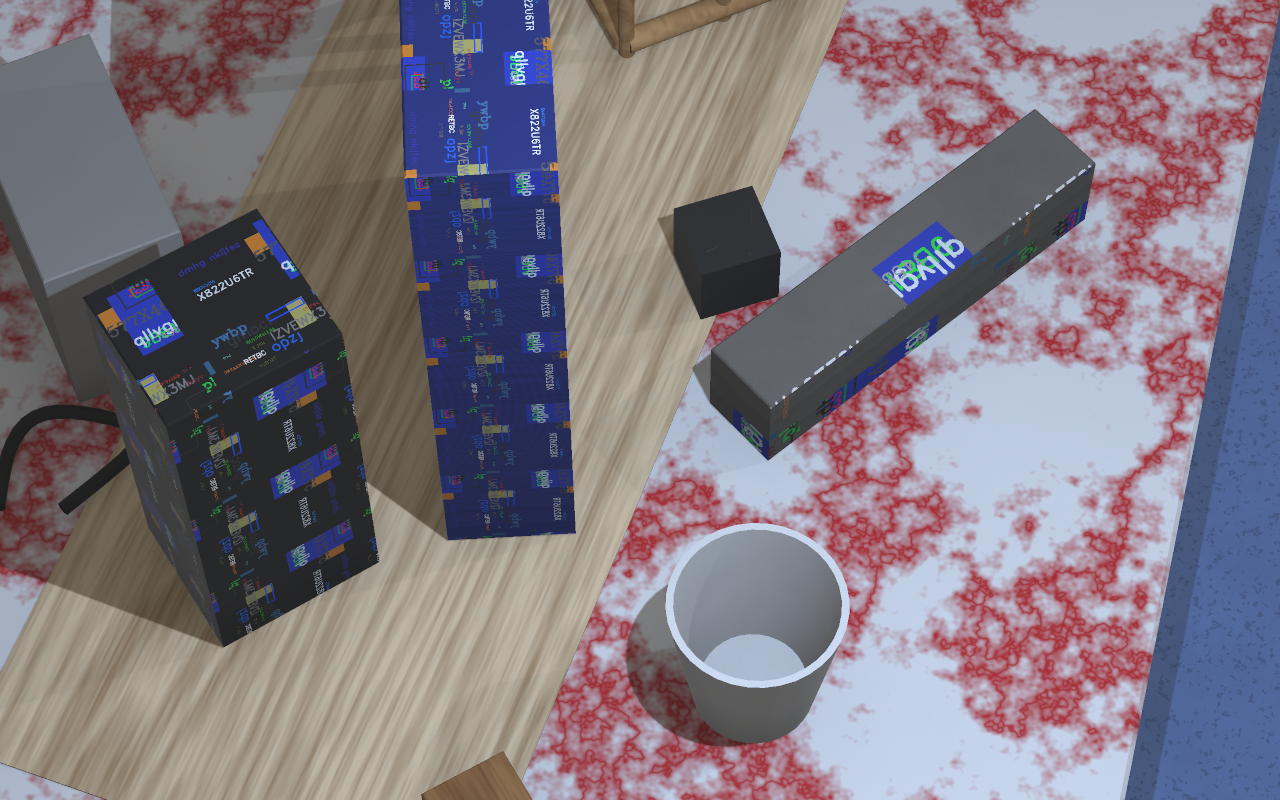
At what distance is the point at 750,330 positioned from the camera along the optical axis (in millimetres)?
1409

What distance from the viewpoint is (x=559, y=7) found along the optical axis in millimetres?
1551

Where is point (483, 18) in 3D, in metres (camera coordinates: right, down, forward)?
(-0.057, -0.138, 1.207)

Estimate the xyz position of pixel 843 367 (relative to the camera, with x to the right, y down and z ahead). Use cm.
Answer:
(8.6, -1.4, 141.4)

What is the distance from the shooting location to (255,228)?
1268 mm

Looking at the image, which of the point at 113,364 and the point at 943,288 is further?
the point at 943,288

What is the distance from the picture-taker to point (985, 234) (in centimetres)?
143.2

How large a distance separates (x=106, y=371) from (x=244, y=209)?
0.216 meters

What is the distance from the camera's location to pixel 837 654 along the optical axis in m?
1.384

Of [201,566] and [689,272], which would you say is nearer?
[201,566]

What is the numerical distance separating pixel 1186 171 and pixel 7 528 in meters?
0.545

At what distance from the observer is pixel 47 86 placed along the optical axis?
4.621 ft

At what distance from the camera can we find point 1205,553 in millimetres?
2090

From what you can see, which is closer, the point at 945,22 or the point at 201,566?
the point at 201,566

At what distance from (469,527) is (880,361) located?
0.632 ft

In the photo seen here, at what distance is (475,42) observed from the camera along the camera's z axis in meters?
1.201

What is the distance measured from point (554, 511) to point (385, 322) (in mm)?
132
